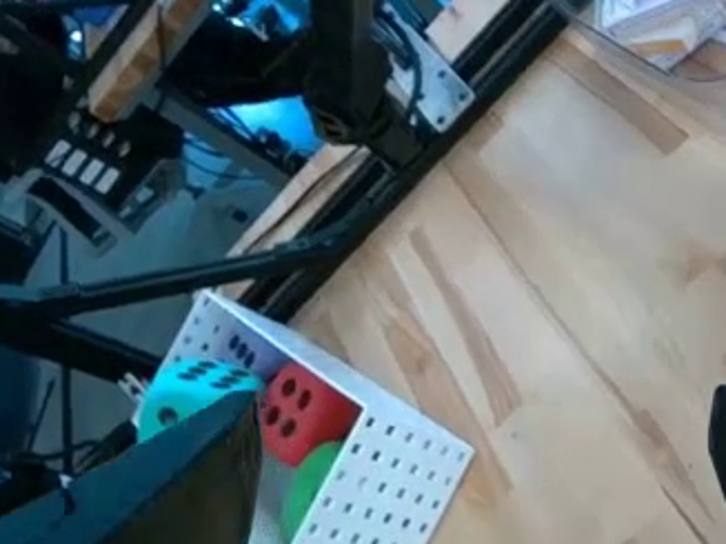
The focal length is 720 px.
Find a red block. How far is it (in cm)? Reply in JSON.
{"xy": [307, 411], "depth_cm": 56.1}
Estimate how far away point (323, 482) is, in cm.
51.1
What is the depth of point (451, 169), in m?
0.712
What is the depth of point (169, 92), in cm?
162.2
